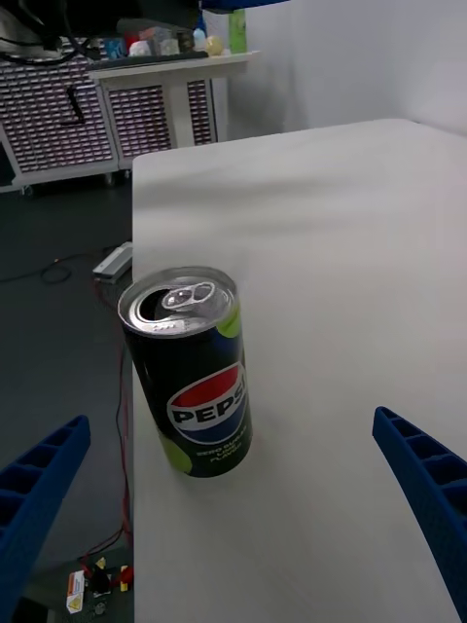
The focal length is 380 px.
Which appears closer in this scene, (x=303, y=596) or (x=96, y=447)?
(x=303, y=596)

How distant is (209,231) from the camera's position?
1.504 feet

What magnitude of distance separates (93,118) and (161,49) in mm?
1800

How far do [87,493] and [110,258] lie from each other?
4.568ft

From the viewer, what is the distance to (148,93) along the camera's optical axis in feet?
9.77

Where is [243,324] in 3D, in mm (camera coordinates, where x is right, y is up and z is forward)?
(11, -8, 309)

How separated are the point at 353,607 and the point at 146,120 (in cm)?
346.6

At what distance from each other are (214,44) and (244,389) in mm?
1646

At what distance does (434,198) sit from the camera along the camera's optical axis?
0.48m

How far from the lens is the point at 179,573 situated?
0.554 ft

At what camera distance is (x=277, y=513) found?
18.6 centimetres

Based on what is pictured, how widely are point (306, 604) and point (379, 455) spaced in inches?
3.27

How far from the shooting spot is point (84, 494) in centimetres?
104.2

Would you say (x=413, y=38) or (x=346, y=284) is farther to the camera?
(x=413, y=38)

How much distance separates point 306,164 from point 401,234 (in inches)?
10.96

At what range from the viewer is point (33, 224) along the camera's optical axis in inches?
107.53

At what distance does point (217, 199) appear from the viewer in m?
0.54

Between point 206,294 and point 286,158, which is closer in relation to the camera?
point 206,294

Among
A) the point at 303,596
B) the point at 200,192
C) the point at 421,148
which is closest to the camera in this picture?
the point at 303,596

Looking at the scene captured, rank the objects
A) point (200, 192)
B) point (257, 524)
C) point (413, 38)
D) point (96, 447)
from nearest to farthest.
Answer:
1. point (257, 524)
2. point (200, 192)
3. point (413, 38)
4. point (96, 447)

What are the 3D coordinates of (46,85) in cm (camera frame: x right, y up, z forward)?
(-138.5, 173.3, 285.4)

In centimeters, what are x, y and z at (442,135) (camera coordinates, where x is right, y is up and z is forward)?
(39.7, 33.4, 70.6)

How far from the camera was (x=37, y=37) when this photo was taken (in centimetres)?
41.1
